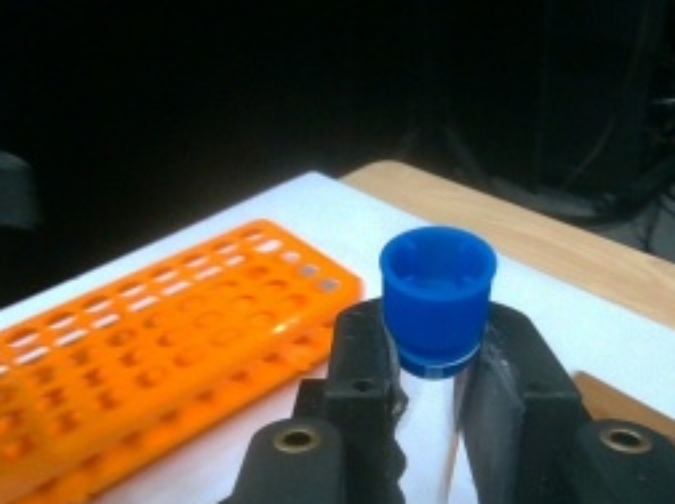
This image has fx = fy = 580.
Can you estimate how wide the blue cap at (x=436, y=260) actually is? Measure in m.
0.013 m
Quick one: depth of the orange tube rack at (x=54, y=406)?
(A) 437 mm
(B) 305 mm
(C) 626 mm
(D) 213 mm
(B)
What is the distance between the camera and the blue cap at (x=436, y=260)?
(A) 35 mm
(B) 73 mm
(B)
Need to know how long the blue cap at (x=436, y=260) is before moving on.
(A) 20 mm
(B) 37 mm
(A)
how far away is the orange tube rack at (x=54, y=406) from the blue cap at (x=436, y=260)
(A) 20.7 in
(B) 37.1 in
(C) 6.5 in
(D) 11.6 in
(D)
